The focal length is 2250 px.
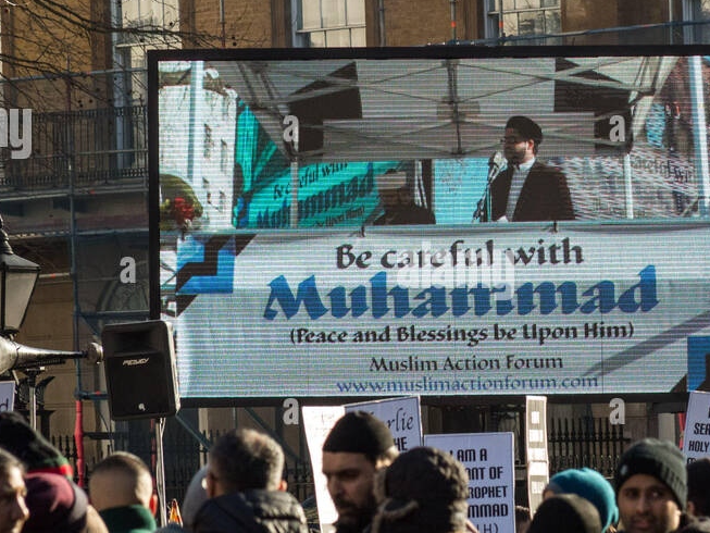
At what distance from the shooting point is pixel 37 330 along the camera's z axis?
34.8m

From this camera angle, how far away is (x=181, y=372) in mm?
19837

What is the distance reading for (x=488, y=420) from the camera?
24737 millimetres

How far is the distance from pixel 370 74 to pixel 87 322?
12.6 metres

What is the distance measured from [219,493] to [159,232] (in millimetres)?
13464

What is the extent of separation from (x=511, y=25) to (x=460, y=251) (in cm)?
1213

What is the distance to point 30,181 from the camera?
107ft

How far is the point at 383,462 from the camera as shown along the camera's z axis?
734 centimetres

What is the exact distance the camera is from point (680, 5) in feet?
102

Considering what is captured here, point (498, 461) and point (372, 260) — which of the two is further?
point (372, 260)

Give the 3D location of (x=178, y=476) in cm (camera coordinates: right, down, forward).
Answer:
(-207, 248, 2653)

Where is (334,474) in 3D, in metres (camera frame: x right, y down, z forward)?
(-0.07, 0.67, 7.28)

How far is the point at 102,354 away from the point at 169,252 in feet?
14.7

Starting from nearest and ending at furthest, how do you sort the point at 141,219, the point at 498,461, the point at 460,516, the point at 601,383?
the point at 460,516
the point at 498,461
the point at 601,383
the point at 141,219

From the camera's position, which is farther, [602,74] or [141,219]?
[141,219]

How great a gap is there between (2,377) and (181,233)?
333cm

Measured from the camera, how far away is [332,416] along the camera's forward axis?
1272 centimetres

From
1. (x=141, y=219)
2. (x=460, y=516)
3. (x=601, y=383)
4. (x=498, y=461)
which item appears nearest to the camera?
(x=460, y=516)

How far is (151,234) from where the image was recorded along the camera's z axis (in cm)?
1971

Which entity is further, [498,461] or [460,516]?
[498,461]

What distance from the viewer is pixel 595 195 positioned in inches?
804

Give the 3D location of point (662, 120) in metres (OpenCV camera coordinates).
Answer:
(2.82, -1.34, 20.51)

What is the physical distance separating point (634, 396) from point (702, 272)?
1.28 metres
